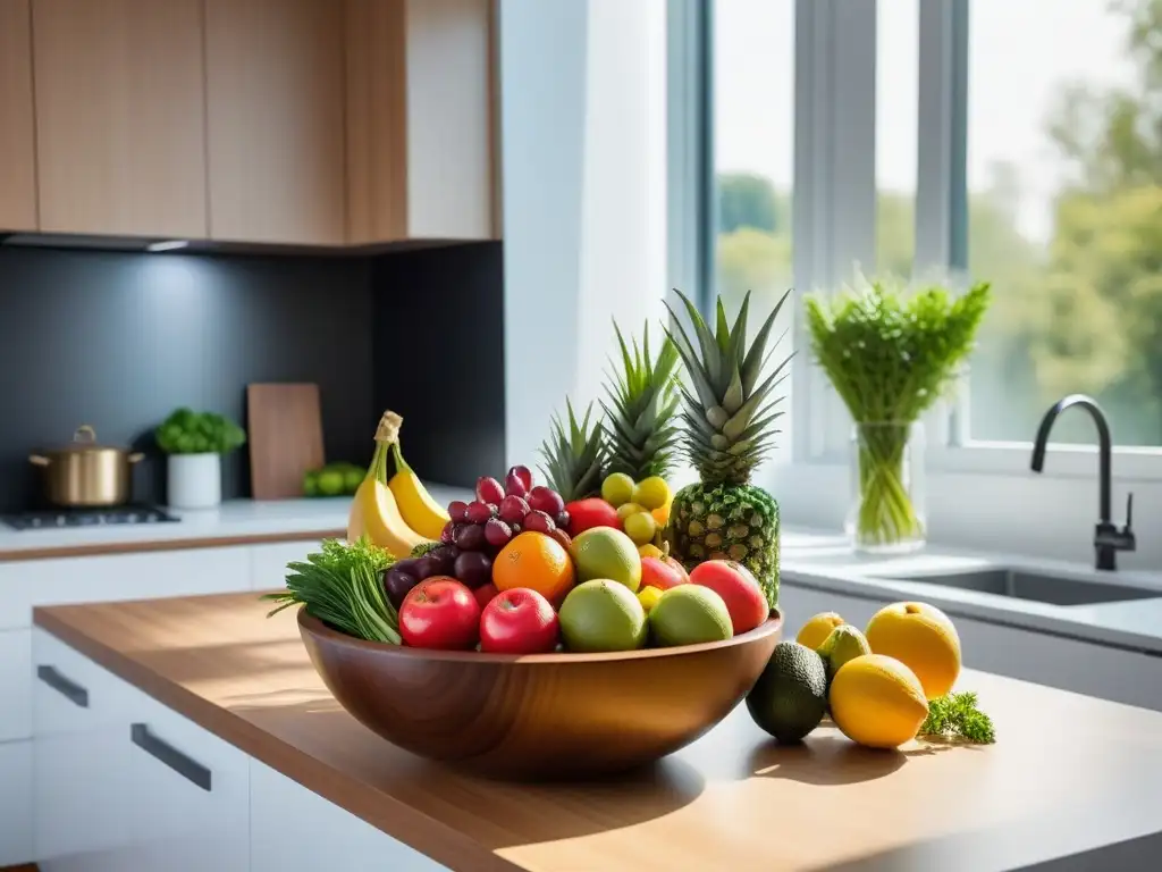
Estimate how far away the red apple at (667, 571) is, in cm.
137.1
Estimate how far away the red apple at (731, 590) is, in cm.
131.6
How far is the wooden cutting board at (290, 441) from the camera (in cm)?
434.4
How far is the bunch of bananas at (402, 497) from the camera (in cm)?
190.9
